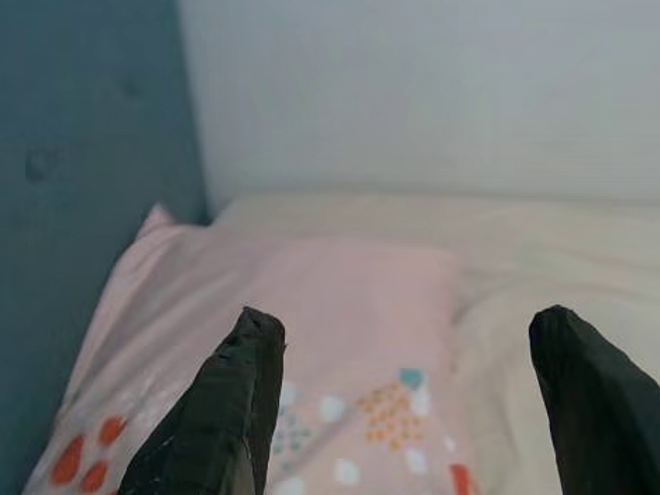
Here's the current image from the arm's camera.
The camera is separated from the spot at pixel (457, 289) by 775 mm.
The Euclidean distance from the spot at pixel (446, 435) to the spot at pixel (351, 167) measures 575 mm.
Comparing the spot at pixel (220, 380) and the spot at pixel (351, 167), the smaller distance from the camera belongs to the spot at pixel (220, 380).
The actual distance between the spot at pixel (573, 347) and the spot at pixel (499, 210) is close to 889 mm.
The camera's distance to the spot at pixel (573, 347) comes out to 89 mm.
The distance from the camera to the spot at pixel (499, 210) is 942 mm.
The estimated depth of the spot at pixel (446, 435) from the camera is 450 mm.
